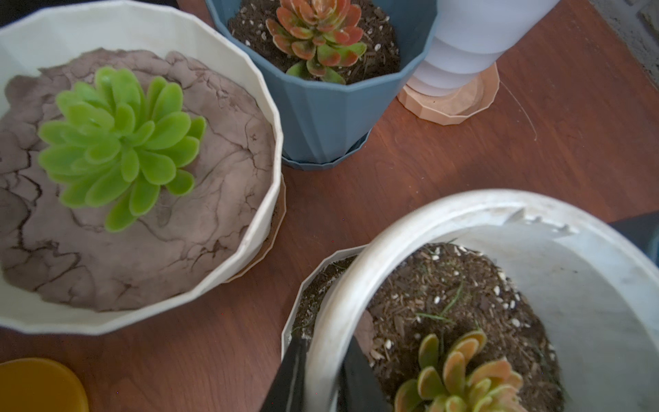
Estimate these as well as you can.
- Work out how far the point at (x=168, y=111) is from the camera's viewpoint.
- 0.107 metres.
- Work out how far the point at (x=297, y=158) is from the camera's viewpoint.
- 0.210 metres.
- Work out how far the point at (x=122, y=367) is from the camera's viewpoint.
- 0.178 metres.
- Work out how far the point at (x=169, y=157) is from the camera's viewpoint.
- 0.102 metres.
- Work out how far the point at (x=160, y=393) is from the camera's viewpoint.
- 0.178 metres.
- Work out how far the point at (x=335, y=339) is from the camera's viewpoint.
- 0.065 metres.
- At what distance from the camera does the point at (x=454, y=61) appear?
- 0.220 metres.
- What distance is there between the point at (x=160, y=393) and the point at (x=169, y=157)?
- 0.180 metres.
